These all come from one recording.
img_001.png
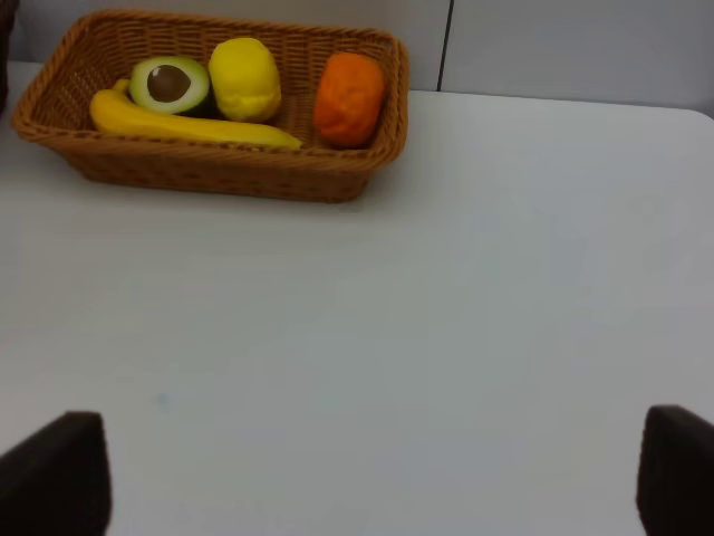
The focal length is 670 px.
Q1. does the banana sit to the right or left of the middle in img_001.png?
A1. Left

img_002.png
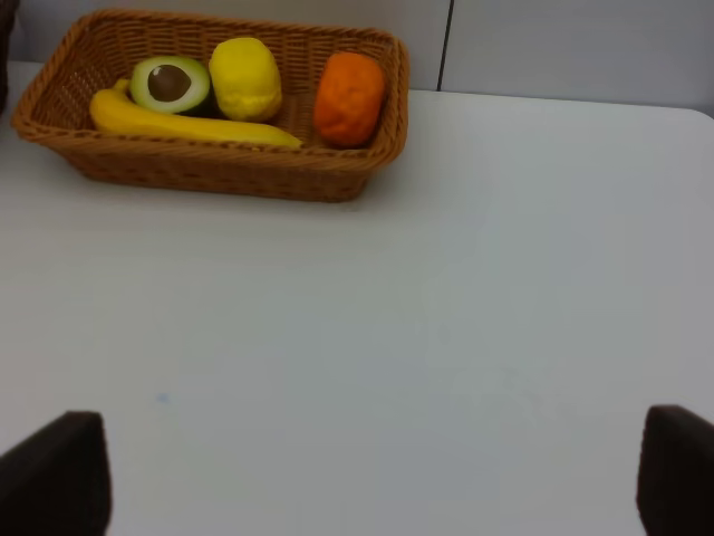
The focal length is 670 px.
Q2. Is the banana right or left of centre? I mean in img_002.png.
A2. Left

